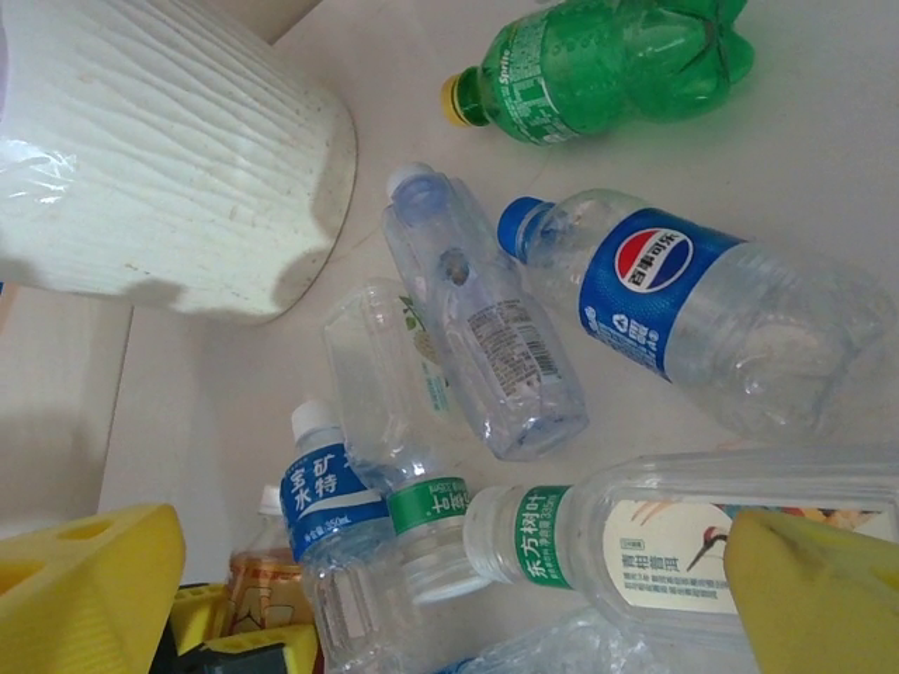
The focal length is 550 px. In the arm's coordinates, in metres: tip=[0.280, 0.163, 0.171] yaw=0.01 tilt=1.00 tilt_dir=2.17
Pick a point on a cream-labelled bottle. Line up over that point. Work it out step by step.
Cream-labelled bottle: pixel (674, 541)
Going straight down, the gripper lands at: (670, 525)
Error right in the image: about 0.001 m
Error up in the image: about -0.004 m
Image right, in the arm's axes = (cos(yaw), sin(yaw)) = (cos(0.01), sin(0.01)) = (1.000, 0.010)
Image up, in the arm's axes = (-sin(yaw), cos(yaw)) = (-0.010, 1.000)
Move = error right * image right + error up * image up = 0.001 * (1.000, 0.010) + (-0.004) * (-0.010, 1.000) = (0.001, -0.004) m
Target = tip + move = (0.280, 0.163) + (0.001, -0.004) = (0.281, 0.159) m
Distance to move = sqrt(0.001^2 + (-0.004)^2) = 0.004 m
Lined up to begin with (within 0.02 m)? 0.004 < 0.02, so yes
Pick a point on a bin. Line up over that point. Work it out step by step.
Bin: pixel (169, 155)
Going straight down, the gripper lands at: (670, 525)
Error right in the image: about -0.239 m
Error up in the image: about 0.202 m
Image right, in the arm's axes = (cos(yaw), sin(yaw)) = (cos(0.01), sin(0.01)) = (1.000, 0.010)
Image up, in the arm's axes = (-sin(yaw), cos(yaw)) = (-0.010, 1.000)
Move = error right * image right + error up * image up = -0.239 * (1.000, 0.010) + 0.202 * (-0.010, 1.000) = (-0.241, 0.200) m
Target = tip + move = (0.280, 0.163) + (-0.241, 0.200) = (0.039, 0.363) m
Distance to move = sqrt((-0.241)^2 + 0.200^2) = 0.313 m
Lined up to begin with (within 0.02 m)? 0.313 >= 0.02, so no
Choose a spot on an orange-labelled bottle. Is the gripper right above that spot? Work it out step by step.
Orange-labelled bottle: pixel (267, 583)
Going straight down, the gripper lands at: (670, 525)
Error right in the image: about -0.233 m
Error up in the image: about -0.036 m
Image right, in the arm's axes = (cos(yaw), sin(yaw)) = (cos(0.01), sin(0.01)) = (1.000, 0.010)
Image up, in the arm's axes = (-sin(yaw), cos(yaw)) = (-0.010, 1.000)
Move = error right * image right + error up * image up = -0.233 * (1.000, 0.010) + (-0.036) * (-0.010, 1.000) = (-0.233, -0.038) m
Target = tip + move = (0.280, 0.163) + (-0.233, -0.038) = (0.047, 0.125) m
Distance to move = sqrt((-0.233)^2 + (-0.038)^2) = 0.236 m
Lined up (within 0.02 m)? 0.236 >= 0.02, so no
